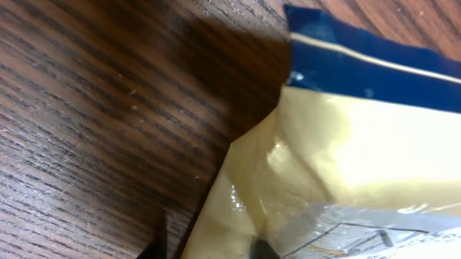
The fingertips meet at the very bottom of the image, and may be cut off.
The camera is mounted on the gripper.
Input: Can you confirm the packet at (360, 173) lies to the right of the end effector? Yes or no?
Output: yes
